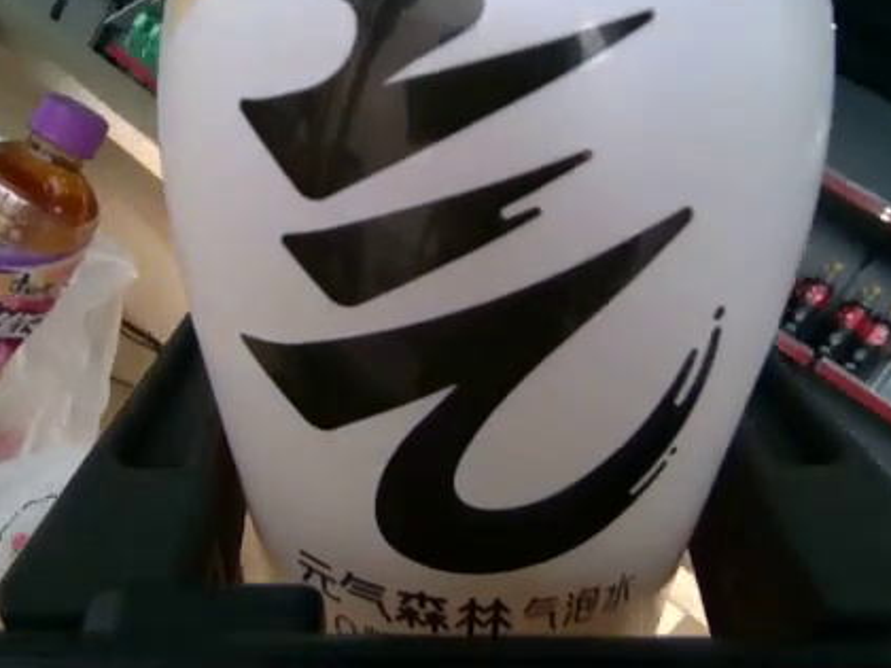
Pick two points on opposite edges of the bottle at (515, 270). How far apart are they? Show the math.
Physical span ~ 6.0 cm
Endpoints: (185, 270), (794, 270)
Apparent span = 794 - 185 = 609 px
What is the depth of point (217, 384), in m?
0.078
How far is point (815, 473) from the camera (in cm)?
7.6
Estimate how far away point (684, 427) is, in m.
0.070
